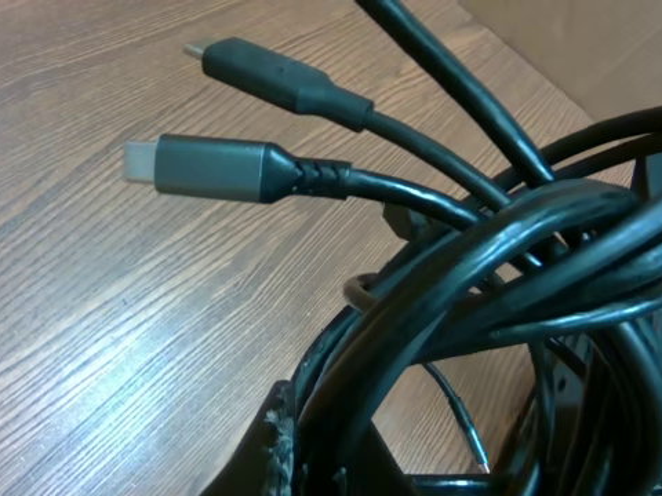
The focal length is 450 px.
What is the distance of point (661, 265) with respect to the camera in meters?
0.078

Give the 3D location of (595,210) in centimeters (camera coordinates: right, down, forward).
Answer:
(4.6, -0.7, 7.8)

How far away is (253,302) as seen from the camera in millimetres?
413

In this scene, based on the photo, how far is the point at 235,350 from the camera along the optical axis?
1.275 ft

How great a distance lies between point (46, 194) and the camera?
15.38 inches

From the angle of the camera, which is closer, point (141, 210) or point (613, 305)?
point (613, 305)

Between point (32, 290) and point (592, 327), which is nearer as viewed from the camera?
point (592, 327)

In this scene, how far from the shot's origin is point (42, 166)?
40.1cm

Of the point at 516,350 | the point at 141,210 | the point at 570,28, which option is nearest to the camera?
the point at 141,210

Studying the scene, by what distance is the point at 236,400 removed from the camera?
0.371 metres

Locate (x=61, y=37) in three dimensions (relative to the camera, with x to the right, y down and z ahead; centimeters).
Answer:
(-28.7, -22.4, 46.9)

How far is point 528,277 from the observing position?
3.18 inches

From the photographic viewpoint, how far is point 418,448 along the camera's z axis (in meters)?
0.408

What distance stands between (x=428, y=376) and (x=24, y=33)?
54.1 centimetres

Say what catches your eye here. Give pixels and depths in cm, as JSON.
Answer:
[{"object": "grey plug", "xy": [192, 163], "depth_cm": 9.1}, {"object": "black plug", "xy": [268, 72], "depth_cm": 10.0}, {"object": "wooden bench", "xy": [33, 331], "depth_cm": 34.2}]

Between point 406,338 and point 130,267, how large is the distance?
364 millimetres

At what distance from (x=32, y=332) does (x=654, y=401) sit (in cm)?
39.0

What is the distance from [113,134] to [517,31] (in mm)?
650
